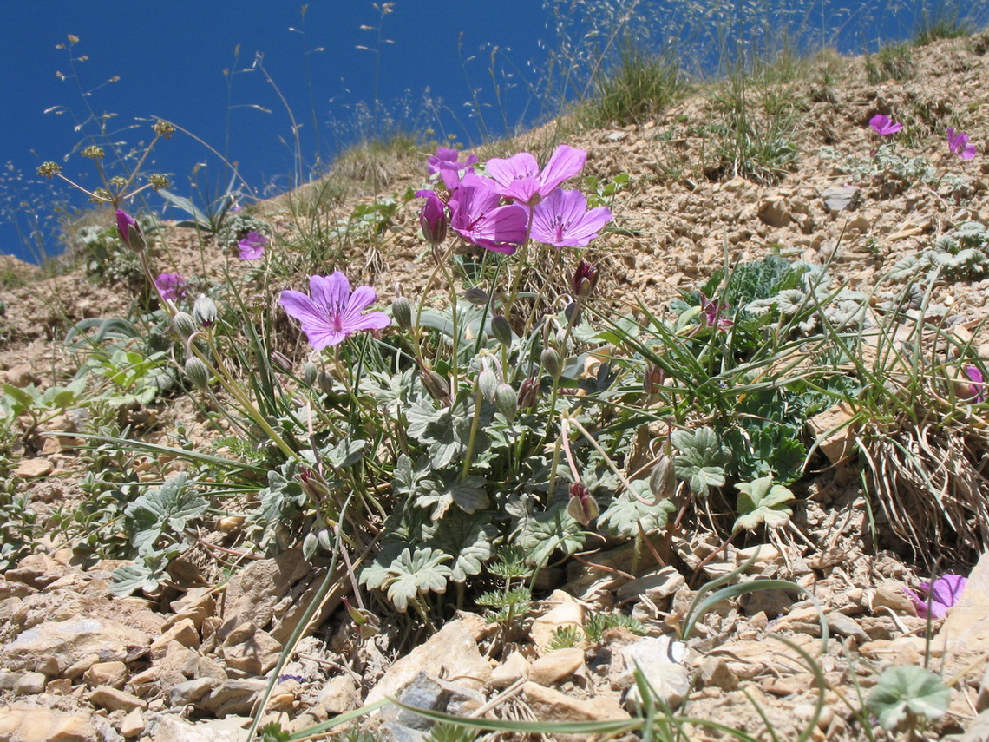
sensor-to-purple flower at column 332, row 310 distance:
0.275 meters
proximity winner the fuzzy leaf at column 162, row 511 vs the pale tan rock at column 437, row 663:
The pale tan rock
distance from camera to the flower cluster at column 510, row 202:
0.286 meters
